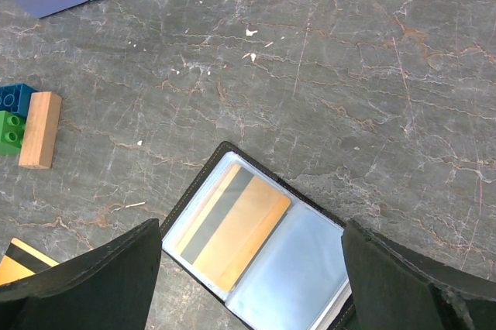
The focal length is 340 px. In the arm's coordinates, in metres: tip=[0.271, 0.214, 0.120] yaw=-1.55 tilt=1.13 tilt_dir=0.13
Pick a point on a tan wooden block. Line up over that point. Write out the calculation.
Tan wooden block: at (36, 156)
Going straight down, the gripper lands at: (284, 240)
Error right in the image ≈ -0.233 m
Error up in the image ≈ 0.081 m
Image right, in the arm's axes = (cos(yaw), sin(yaw)) = (cos(-1.55), sin(-1.55)) = (0.021, -1.000)
Image up, in the arm's axes = (-sin(yaw), cos(yaw)) = (1.000, 0.021)
Move = error right · image right + error up · image up = -0.233 · (0.021, -1.000) + 0.081 · (1.000, 0.021) = (0.076, 0.235) m
Target = tip + move = (0.271, 0.214) + (0.076, 0.235) = (0.347, 0.449) m
Length of the move = √(0.076² + 0.235²) = 0.247 m
Lined up already (within 0.02 m)? 0.247 ≥ 0.02, so no
